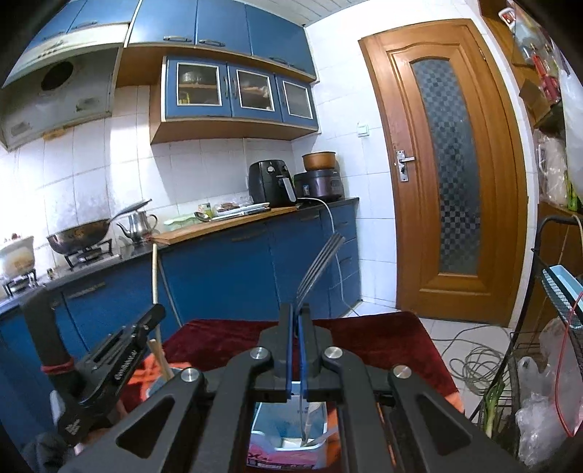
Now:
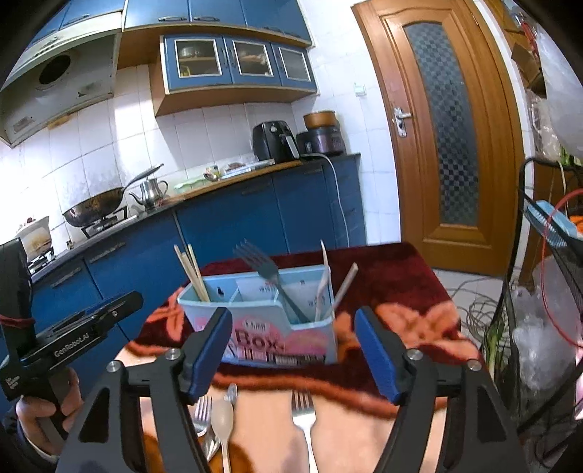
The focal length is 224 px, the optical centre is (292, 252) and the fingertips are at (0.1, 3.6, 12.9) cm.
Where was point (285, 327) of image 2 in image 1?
[269, 448]
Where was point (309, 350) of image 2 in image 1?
[296, 462]
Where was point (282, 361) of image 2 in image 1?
[265, 465]
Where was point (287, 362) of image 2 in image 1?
[270, 466]
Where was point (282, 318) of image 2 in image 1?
[265, 442]
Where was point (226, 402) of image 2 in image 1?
out of view
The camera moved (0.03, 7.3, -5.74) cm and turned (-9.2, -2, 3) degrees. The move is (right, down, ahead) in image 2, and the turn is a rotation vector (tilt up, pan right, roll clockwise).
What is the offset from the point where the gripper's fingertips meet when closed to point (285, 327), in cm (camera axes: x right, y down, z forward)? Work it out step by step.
Match in image 1: (269, 448)
Lens distortion: too large to triangulate
Estimated depth ≈ 22.8 cm
Right of the camera ≈ -0.7 cm
Down from the camera ≈ 7.9 cm
From the fingertips = (right, down, depth) - fingertips = (-0.7, 7.9, 22.8) - (0.1, 3.6, 12.9) = (-0.8, 4.3, 9.9) cm
Between the fingers? no
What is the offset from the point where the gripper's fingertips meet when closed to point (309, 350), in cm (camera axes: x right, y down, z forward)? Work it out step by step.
Match in image 1: (296, 462)
Lens distortion: too large to triangulate
Estimated depth ≈ 24.3 cm
Right of the camera ≈ 2.1 cm
Down from the camera ≈ 11.5 cm
From the fingertips = (right, down, depth) - fingertips = (2.1, 11.5, 24.3) - (0.1, 3.6, 12.9) = (2.0, 7.9, 11.4) cm
Between the fingers? no
